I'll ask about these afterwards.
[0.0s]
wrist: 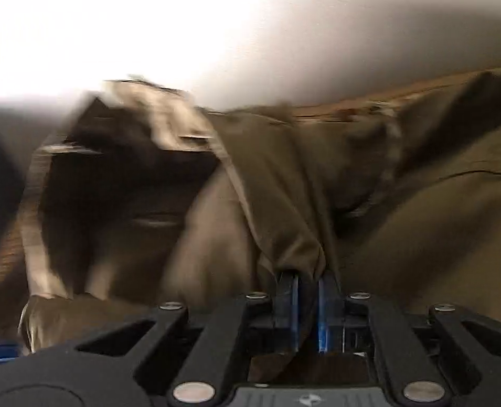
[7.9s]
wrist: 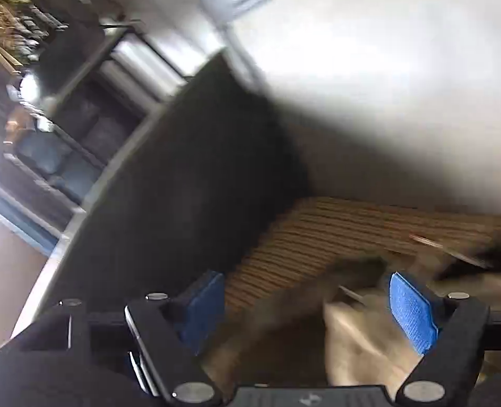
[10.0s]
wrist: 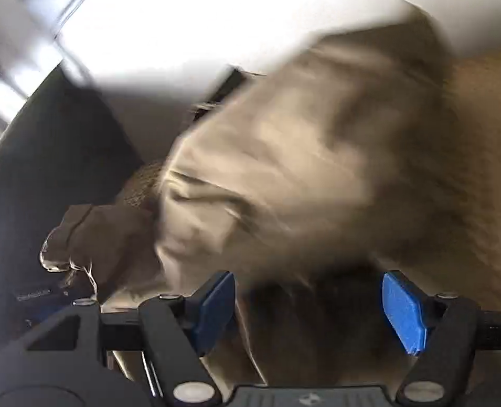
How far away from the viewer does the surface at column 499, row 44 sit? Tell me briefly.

Approximately 34 cm.

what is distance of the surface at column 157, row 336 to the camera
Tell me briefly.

Around 8 cm.

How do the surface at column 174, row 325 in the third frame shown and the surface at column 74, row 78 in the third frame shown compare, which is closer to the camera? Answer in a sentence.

That would be the surface at column 174, row 325 in the third frame shown.

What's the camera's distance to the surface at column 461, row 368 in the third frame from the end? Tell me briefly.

Close to 6 cm.

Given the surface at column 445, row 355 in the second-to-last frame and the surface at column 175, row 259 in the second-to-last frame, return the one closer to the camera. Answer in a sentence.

The surface at column 445, row 355 in the second-to-last frame is closer.

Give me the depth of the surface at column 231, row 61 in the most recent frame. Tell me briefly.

Roughly 50 cm.

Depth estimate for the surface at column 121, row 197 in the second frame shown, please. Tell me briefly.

57 cm.

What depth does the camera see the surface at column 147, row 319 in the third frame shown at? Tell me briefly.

9 cm.

